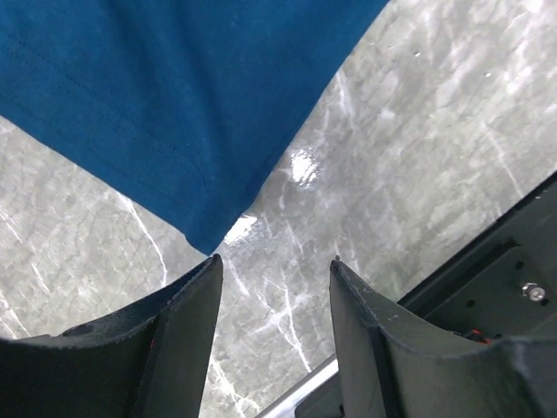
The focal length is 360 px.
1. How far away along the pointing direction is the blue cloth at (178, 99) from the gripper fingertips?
~8.5 cm
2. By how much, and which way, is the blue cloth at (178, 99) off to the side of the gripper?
5.2 cm left
